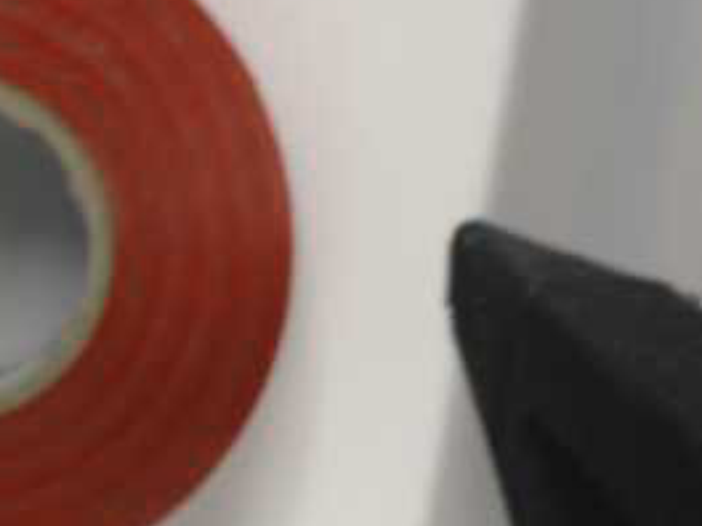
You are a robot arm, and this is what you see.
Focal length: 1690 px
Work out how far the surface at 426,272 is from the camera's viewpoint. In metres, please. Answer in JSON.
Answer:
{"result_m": 0.202}
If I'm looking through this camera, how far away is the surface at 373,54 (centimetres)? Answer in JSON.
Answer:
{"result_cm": 20.0}
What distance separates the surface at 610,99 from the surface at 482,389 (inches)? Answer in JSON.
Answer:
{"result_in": 2.2}
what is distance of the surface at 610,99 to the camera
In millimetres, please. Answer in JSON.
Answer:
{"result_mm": 202}
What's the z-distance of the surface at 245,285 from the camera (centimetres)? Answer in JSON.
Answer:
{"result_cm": 17.6}
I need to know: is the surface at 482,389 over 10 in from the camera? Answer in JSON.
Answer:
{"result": false}
